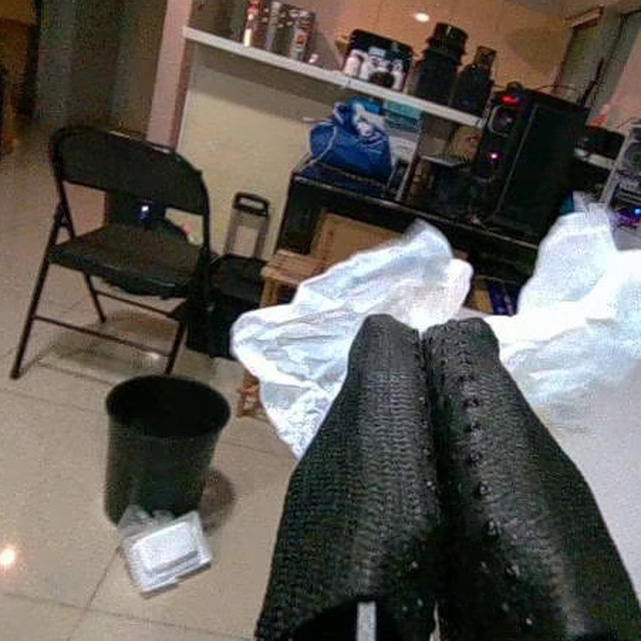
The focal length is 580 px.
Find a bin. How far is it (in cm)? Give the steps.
Location: (167, 476)
Endpoints: (109, 448), (214, 450)
Apparent size = √((214 − 109)² + (450 − 448)²) = 105 px
Actual size ≈ 18.6 cm
Depth = focal length × actual size ÷ apparent size = 580 × 18.6 ÷ 105 = 102.7 cm
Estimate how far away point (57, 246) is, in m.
1.419
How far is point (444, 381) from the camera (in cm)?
7.4
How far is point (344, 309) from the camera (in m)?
0.134
